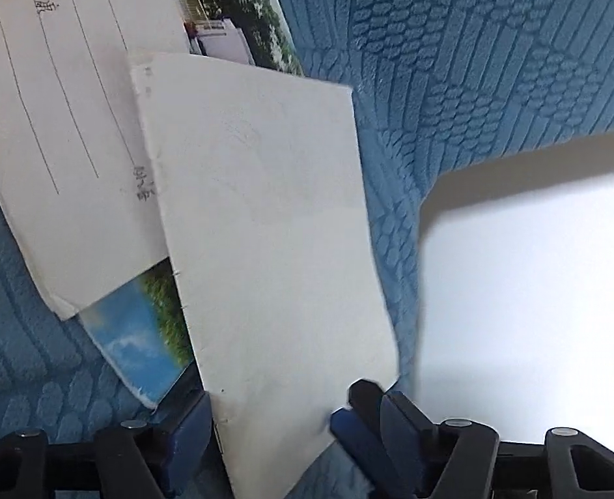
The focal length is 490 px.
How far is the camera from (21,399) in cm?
11.4

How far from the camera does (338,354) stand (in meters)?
0.252

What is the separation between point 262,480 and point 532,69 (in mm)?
306

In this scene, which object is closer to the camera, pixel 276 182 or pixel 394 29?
pixel 276 182

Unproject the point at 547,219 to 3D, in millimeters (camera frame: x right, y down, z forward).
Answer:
(231, -32, 428)

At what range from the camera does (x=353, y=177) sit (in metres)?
0.286

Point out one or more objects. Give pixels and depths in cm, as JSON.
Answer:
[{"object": "blue seat cover", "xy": [499, 4], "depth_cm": 26.2}, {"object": "pale wall panel", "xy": [596, 298], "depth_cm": 37.3}, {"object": "plain white booklet", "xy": [264, 239], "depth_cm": 21.2}, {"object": "photo-cover booklet", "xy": [134, 330], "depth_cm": 15.2}, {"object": "handwritten label", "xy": [43, 70], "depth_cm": 13.3}]

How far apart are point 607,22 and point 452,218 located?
0.268m

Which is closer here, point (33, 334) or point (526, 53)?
point (33, 334)

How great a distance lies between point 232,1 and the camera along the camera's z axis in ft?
0.713

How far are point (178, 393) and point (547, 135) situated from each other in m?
0.326

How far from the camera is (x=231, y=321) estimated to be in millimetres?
188

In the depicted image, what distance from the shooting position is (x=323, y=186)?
25.8cm

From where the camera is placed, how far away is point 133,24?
0.165m

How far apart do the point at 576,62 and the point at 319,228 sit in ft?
0.720

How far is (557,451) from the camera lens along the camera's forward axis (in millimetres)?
81

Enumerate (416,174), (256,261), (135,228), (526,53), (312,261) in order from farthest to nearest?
1. (416,174)
2. (526,53)
3. (312,261)
4. (256,261)
5. (135,228)

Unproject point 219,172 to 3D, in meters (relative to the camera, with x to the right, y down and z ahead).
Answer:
(-0.035, -0.031, 0.193)
